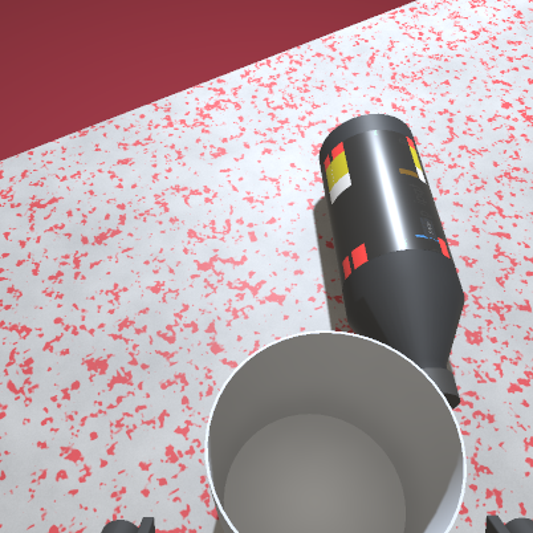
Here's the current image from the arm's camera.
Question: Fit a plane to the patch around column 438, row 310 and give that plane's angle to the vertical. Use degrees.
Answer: 56

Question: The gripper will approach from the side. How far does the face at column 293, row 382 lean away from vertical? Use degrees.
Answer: 2

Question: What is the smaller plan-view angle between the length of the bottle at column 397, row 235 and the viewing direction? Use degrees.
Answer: 6

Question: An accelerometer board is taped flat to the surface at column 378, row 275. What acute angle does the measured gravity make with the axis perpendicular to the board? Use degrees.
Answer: 36

